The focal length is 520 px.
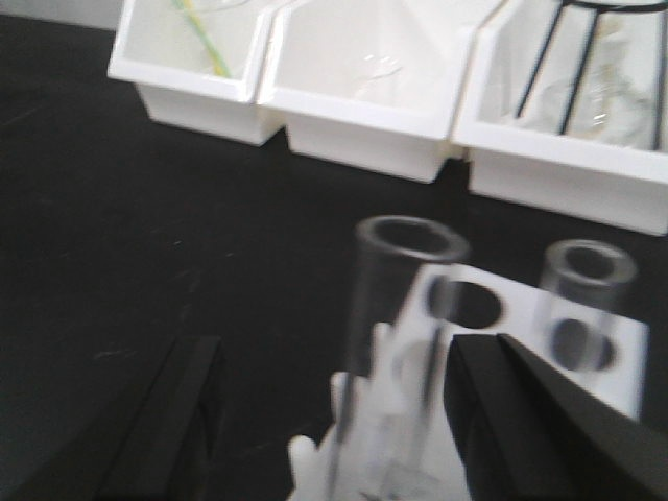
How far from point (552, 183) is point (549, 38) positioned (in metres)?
0.141

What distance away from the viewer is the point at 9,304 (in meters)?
0.321

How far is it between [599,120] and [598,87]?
2.8cm

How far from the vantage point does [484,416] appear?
0.276 ft

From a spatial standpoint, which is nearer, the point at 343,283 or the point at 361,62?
the point at 343,283

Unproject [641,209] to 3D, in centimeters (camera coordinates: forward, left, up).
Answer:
(34.2, -20.2, 1.6)

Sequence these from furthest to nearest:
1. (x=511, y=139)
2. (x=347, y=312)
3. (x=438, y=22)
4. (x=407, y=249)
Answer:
(x=438, y=22) → (x=511, y=139) → (x=347, y=312) → (x=407, y=249)

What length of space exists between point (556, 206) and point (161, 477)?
0.355 metres

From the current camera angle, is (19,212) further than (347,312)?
Yes

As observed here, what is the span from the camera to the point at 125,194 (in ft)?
1.361

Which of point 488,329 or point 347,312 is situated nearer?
point 488,329

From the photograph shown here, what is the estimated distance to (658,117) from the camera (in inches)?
16.37

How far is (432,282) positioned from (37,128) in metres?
0.516

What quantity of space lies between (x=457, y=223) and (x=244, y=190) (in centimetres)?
16.8

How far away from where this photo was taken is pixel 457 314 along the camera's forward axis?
270 mm

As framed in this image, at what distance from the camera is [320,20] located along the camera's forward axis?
1.467ft

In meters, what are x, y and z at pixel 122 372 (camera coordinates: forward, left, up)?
(0.277, 0.113, -0.074)

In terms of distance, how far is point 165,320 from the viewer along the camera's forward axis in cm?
30.5

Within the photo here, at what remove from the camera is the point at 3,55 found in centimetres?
69.7

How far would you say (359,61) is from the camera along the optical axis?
0.533 m

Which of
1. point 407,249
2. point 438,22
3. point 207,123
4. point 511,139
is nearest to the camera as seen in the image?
point 407,249

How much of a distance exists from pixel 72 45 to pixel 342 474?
0.761 metres

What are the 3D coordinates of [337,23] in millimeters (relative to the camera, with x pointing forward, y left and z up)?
(475, -3, 193)
